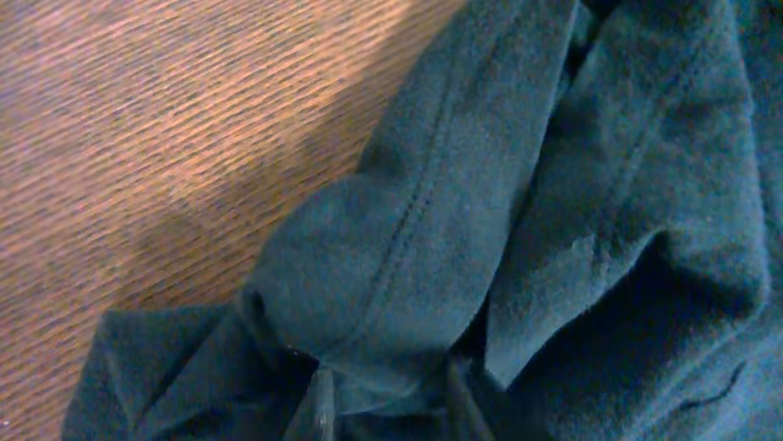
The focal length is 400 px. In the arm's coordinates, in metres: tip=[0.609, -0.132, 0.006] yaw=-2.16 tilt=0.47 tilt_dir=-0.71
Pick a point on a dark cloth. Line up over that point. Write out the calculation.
Dark cloth: pixel (404, 245)
Going straight down, the gripper lands at: (389, 362)
Gap right in the image ≈ 0.003 m
Gap up in the image ≈ 0.028 m
Image right, in the arm's axes = (cos(yaw), sin(yaw)) = (cos(-2.16), sin(-2.16)) = (-0.556, -0.831)
Image up, in the arm's axes = (-sin(yaw), cos(yaw)) = (0.831, -0.556)
Move = gap right * image right + gap up * image up = 0.003 * (-0.556, -0.831) + 0.028 * (0.831, -0.556) = (0.022, -0.018) m
Target = tip + move = (0.609, -0.132) + (0.022, -0.018) = (0.631, -0.150) m
Distance to move = sqrt(0.022^2 + (-0.018)^2) = 0.028 m
Lined up before moving (within 0.02 m)? 0.028 >= 0.02, so no
